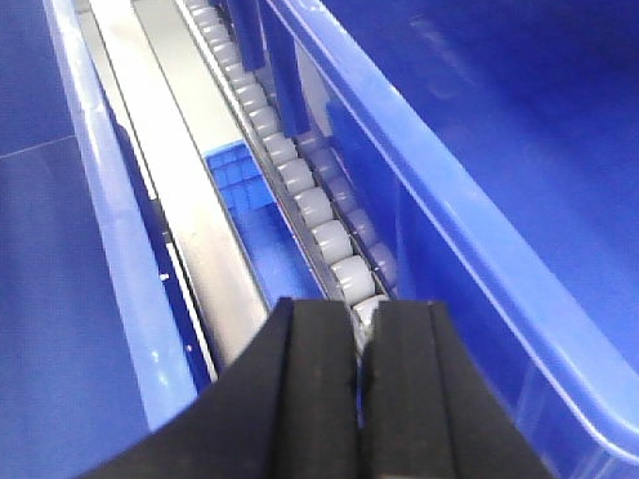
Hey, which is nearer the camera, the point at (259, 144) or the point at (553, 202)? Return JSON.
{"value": "point at (553, 202)"}
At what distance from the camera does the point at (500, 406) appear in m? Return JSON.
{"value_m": 0.089}
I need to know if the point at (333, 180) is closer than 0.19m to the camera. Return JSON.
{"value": false}
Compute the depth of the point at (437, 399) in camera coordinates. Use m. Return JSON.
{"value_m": 0.090}
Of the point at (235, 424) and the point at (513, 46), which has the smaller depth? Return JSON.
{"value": "point at (235, 424)"}
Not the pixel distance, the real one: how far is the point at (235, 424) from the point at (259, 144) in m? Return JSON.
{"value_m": 0.473}
